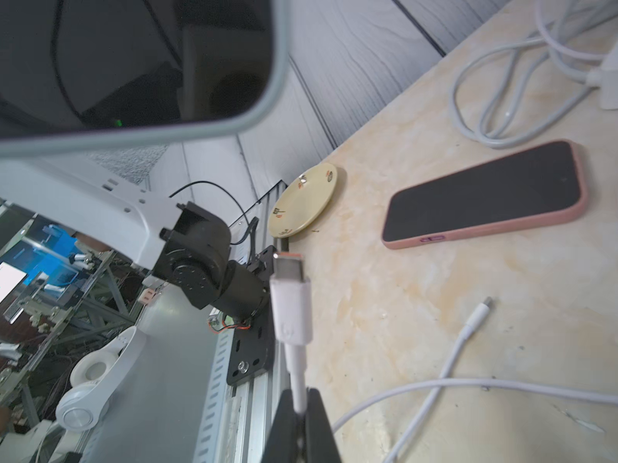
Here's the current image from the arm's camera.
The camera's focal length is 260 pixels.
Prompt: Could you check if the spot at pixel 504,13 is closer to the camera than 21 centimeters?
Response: No.

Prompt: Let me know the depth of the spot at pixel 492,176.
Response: Approximately 23 centimeters.

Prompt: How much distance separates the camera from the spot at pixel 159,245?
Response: Approximately 26 centimeters.

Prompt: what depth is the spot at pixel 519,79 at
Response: Approximately 29 centimeters.

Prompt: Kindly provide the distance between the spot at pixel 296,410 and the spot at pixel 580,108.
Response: Approximately 30 centimeters.

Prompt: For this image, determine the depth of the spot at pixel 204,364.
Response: Approximately 35 centimeters.

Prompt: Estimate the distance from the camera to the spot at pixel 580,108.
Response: Approximately 22 centimeters.

